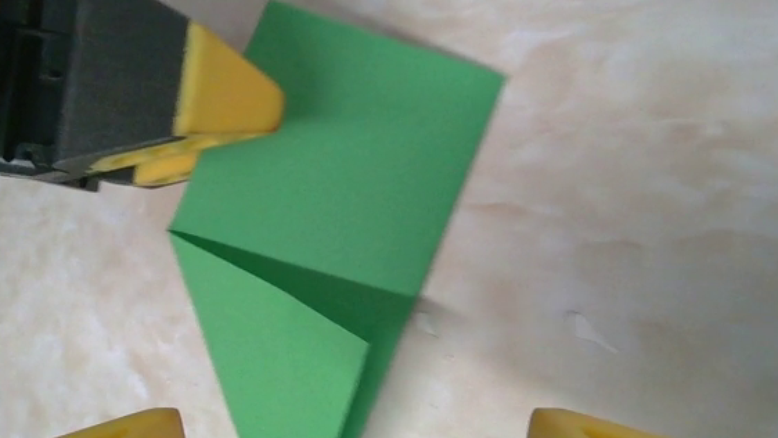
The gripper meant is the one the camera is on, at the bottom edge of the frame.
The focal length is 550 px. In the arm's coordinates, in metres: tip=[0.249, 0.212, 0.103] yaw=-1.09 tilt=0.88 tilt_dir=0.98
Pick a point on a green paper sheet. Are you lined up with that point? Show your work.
Green paper sheet: pixel (308, 228)
Where the gripper would land if it went straight down: (504, 415)
Offset right in the picture ≈ -0.064 m
Offset up in the picture ≈ 0.067 m
Picture right, in the arm's axes = (cos(yaw), sin(yaw)) = (cos(-1.09), sin(-1.09)) = (0.462, -0.887)
Picture up, in the arm's axes = (-sin(yaw), cos(yaw)) = (0.887, 0.462)
Move = offset right × picture right + offset up × picture up = -0.064 × (0.462, -0.887) + 0.067 × (0.887, 0.462) = (0.030, 0.088) m
Goal = tip + move = (0.249, 0.212) + (0.030, 0.088) = (0.279, 0.300) m
Distance to move = √(0.030² + 0.088²) = 0.093 m
Lined up (within 0.02 m)? 0.093 ≥ 0.02, so no
